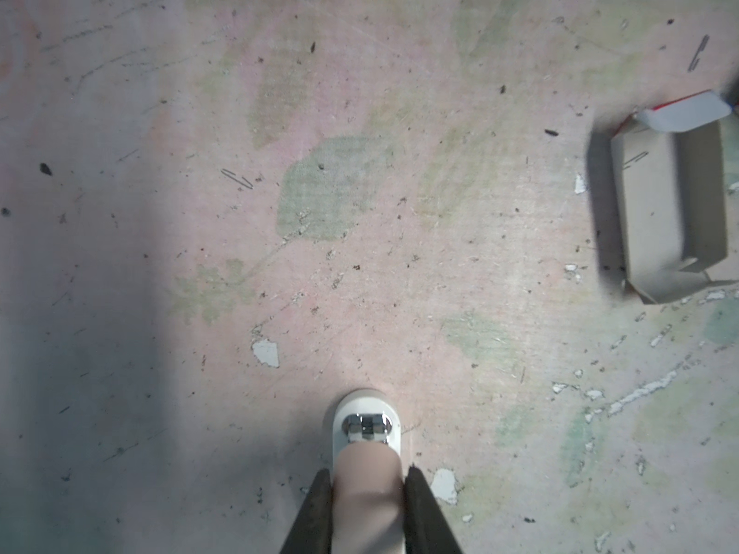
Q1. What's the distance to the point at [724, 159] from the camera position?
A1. 123 mm

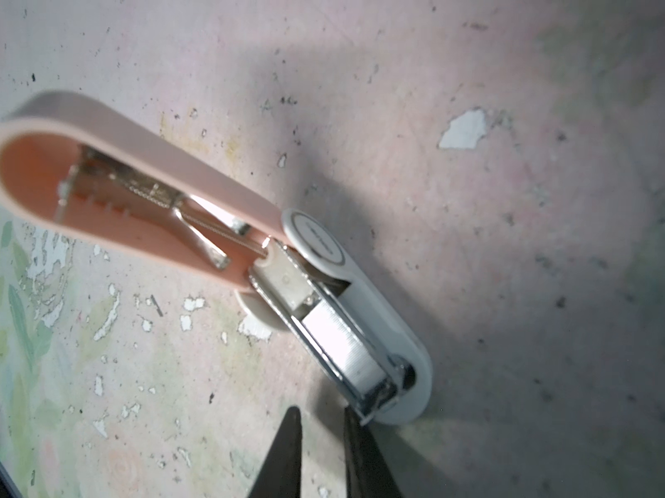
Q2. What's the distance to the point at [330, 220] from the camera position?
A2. 97 mm

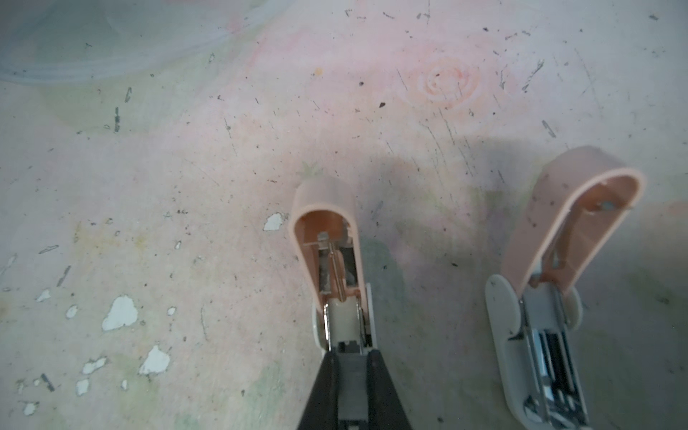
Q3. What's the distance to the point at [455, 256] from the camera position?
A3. 133 mm

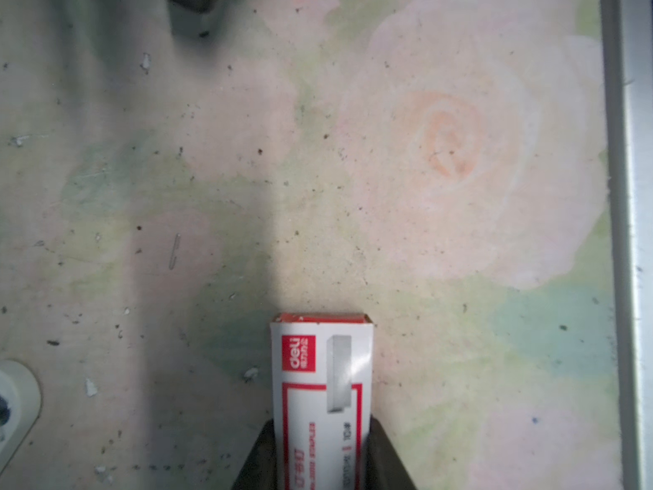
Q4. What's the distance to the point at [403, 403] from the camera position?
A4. 93 mm

